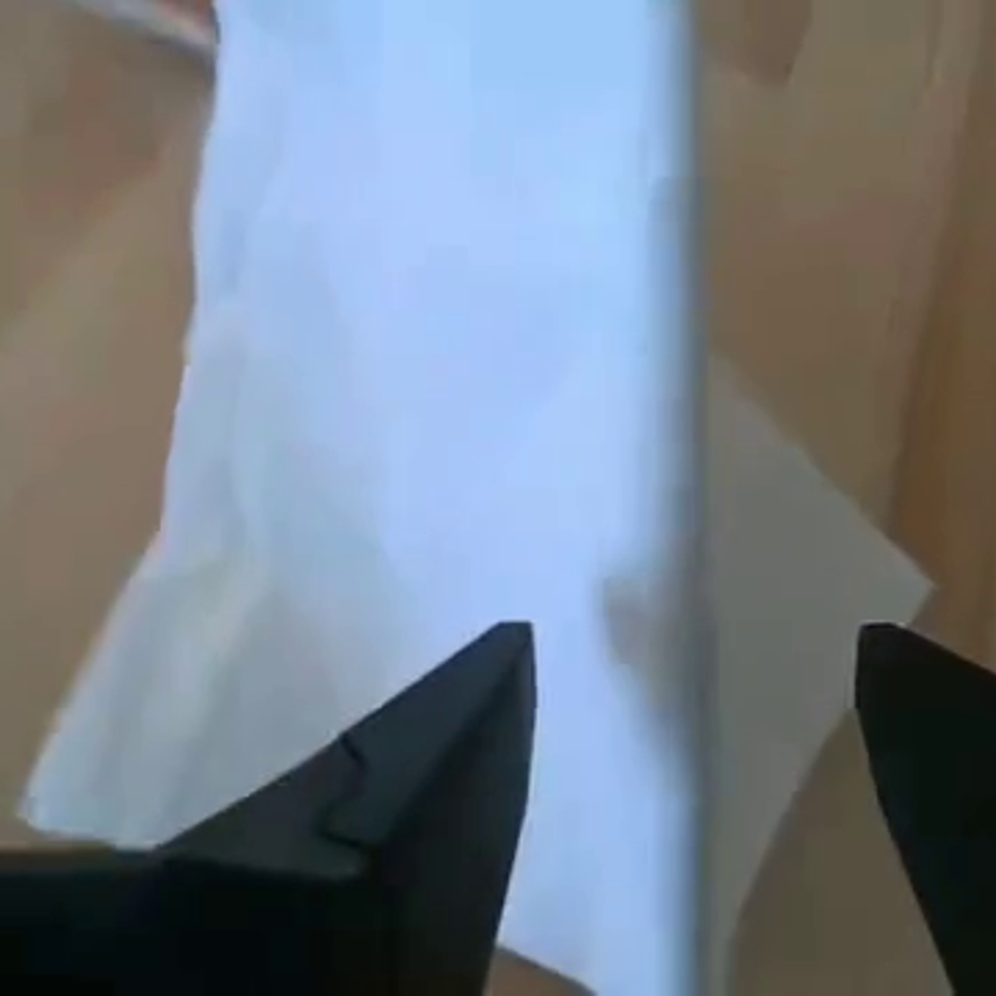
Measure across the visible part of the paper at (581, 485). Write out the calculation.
True size ~ 16.5 cm
Opposite edges: (183, 387), (905, 565)
Apparent size = sqrt((905 - 183)**2 + (565 - 387)**2) = 744 px
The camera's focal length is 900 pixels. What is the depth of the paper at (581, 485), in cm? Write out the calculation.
Distance = focal length * true size / apparent size = 900 * 16.5 / 744 = 20.0 cm
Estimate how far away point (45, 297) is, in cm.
18.6
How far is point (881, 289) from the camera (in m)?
0.25
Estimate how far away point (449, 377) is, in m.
0.20
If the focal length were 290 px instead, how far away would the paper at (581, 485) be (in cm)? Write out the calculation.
Distance = focal length * true size / apparent size = 290 * 16.5 / 744 = 6.4 cm
